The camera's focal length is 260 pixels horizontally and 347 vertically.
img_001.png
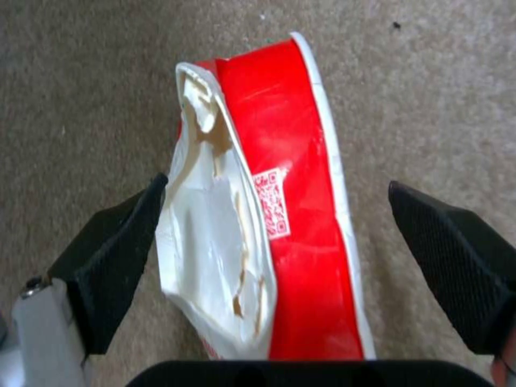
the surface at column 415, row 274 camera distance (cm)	15
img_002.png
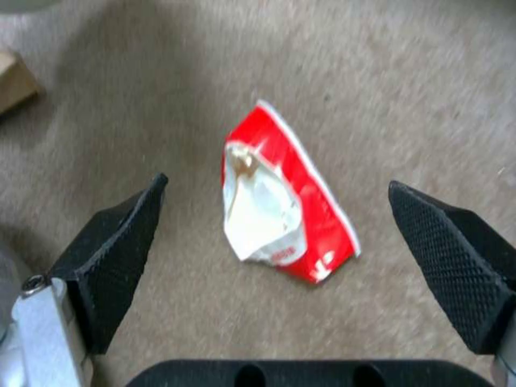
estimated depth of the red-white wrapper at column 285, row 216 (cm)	25
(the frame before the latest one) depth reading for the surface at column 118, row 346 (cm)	15
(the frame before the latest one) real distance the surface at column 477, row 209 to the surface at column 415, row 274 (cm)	5
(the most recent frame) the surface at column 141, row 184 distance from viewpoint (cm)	30
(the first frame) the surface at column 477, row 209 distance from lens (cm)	16
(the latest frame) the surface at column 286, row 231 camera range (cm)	25
